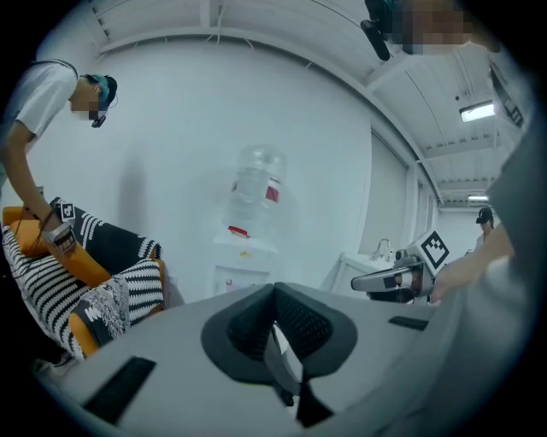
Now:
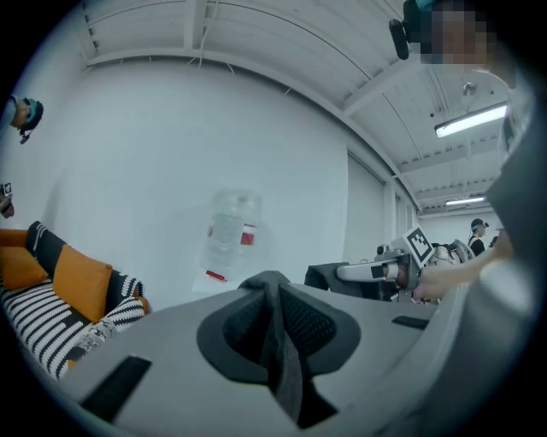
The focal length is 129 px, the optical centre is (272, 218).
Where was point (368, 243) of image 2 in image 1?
[388, 229]
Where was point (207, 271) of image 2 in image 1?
[229, 227]
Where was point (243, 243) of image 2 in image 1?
[268, 198]
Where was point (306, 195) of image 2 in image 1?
[329, 166]
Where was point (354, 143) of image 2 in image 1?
[378, 121]
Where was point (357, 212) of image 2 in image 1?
[379, 193]
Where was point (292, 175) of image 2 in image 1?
[315, 144]
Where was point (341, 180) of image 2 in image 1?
[364, 156]
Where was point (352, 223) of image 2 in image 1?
[373, 203]
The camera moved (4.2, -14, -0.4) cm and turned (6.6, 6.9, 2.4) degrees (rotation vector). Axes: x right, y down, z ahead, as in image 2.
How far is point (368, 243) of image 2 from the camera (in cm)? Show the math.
Same point in image 1: (388, 229)
Lens distortion: too large to triangulate
Depth ≈ 176.3 cm
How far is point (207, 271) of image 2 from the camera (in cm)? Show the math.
Same point in image 1: (229, 227)
Lens distortion: too large to triangulate
Depth ≈ 56.5 cm
